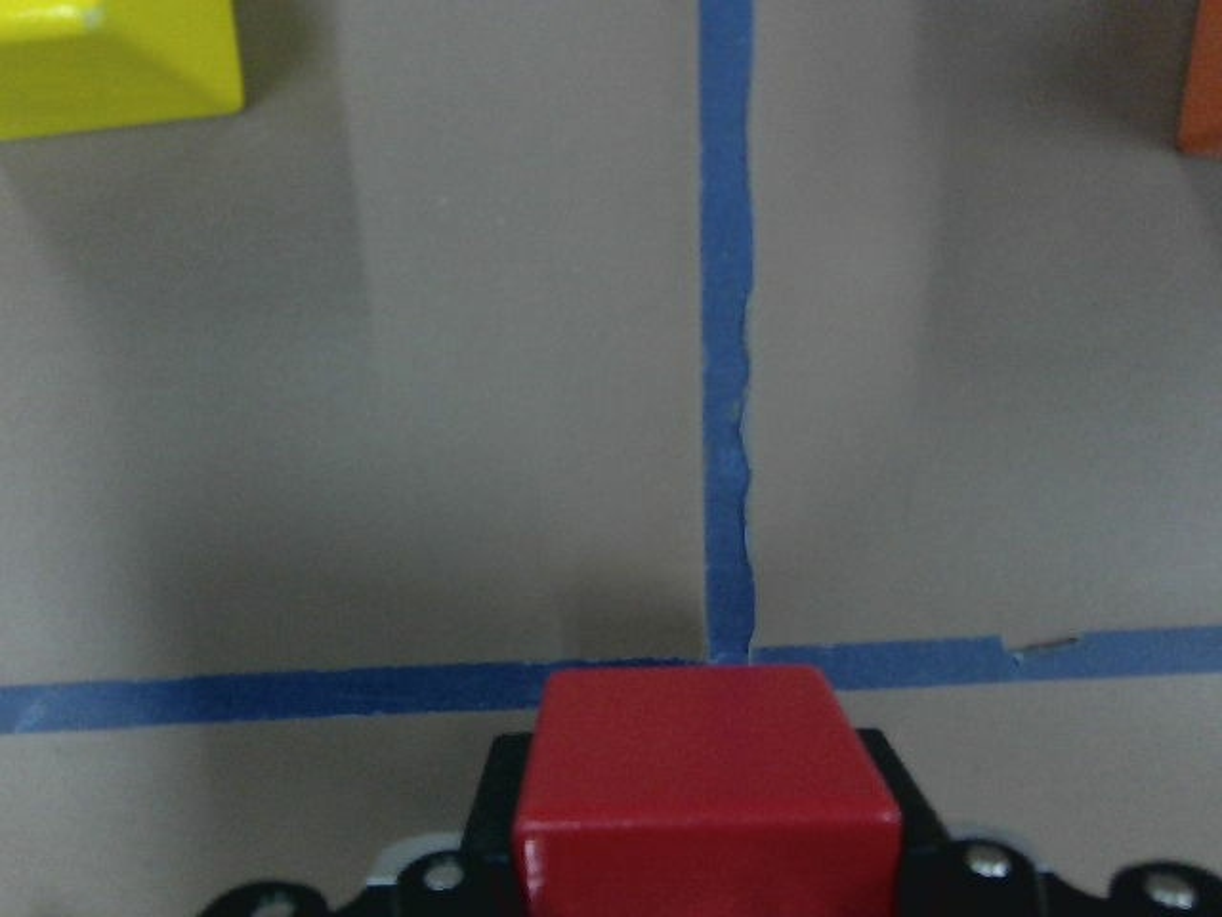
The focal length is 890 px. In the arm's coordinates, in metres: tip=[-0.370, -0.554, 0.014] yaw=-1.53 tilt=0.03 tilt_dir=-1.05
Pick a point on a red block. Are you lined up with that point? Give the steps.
Red block: pixel (690, 791)
Spot straight below the gripper: (676, 739)
Offset right in the picture ≈ -0.003 m
Offset up in the picture ≈ 0.019 m (as if seen from straight overhead; perspective puts the point's pixel below the landing spot)
Picture right, in the arm's axes = (cos(yaw), sin(yaw)) = (cos(-1.53), sin(-1.53)) = (0.041, -0.999)
Picture up, in the arm's axes = (-sin(yaw), cos(yaw)) = (0.999, 0.041)
Move = offset right × picture right + offset up × picture up = -0.003 × (0.041, -0.999) + 0.019 × (0.999, 0.041) = (0.019, 0.004) m
Goal = tip + move = (-0.370, -0.554) + (0.019, 0.004) = (-0.351, -0.550) m
Length of the move = √(0.019² + 0.004²) = 0.019 m
Lined up (within 0.02 m)? 0.019 < 0.02, so yes
